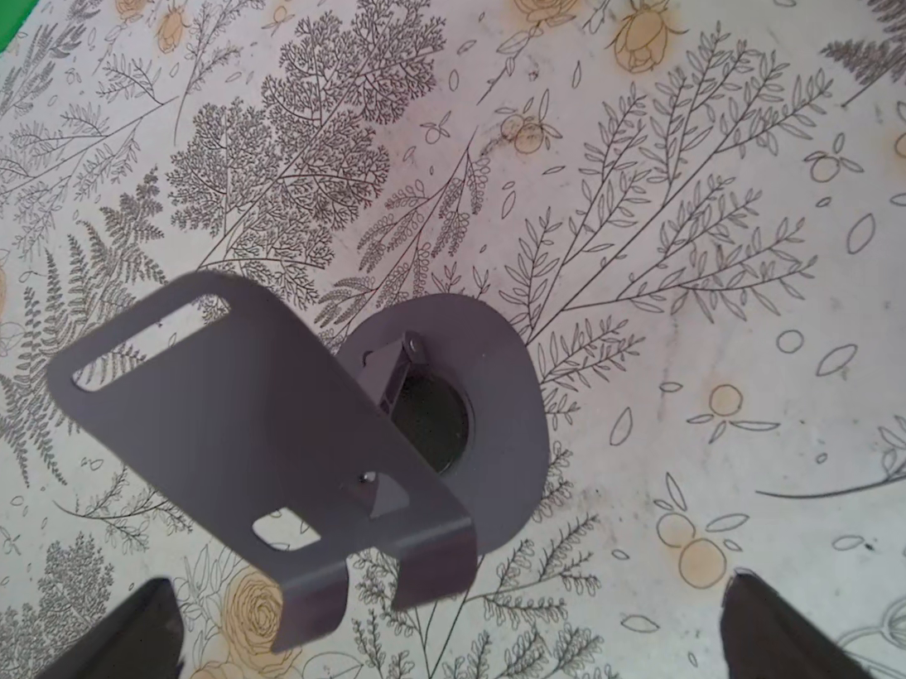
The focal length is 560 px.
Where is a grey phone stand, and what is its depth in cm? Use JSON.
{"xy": [248, 421], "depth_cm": 11.4}
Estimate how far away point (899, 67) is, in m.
0.15
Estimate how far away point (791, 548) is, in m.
0.15
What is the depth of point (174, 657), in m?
0.09
